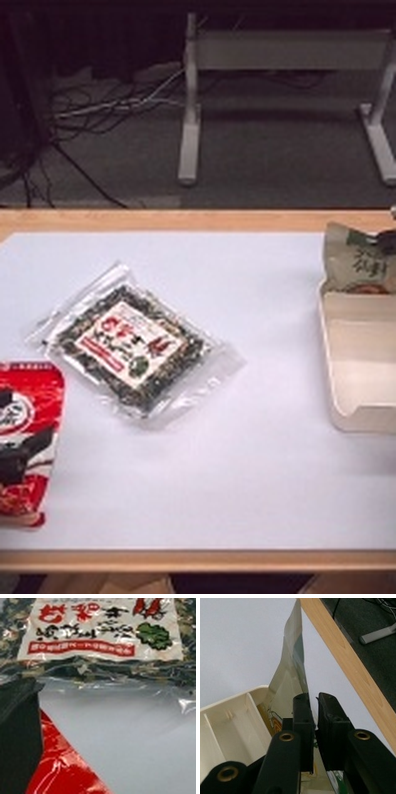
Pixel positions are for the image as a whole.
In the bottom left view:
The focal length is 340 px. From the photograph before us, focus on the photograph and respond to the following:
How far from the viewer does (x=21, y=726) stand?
95mm

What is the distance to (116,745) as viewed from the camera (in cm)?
21.3

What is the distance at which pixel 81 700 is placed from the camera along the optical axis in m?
0.241

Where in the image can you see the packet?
(102,635)

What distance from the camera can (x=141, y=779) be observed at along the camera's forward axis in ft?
0.645

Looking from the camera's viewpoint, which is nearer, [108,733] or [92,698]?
[108,733]

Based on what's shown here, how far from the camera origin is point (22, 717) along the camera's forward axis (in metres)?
0.096

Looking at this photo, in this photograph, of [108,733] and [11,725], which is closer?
[11,725]

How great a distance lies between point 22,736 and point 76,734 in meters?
0.127

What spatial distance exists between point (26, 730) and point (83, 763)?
112 mm

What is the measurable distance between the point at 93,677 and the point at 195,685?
0.068 meters

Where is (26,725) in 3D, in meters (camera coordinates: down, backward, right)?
(0.008, -0.098, -0.020)

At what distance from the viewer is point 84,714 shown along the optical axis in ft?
0.764

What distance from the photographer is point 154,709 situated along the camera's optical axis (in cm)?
23.3

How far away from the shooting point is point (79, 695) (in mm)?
244

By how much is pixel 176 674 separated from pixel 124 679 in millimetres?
35

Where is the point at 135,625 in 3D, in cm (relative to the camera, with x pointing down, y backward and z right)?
(-5.5, -27.3, 3.0)

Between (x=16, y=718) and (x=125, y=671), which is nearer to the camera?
(x=16, y=718)
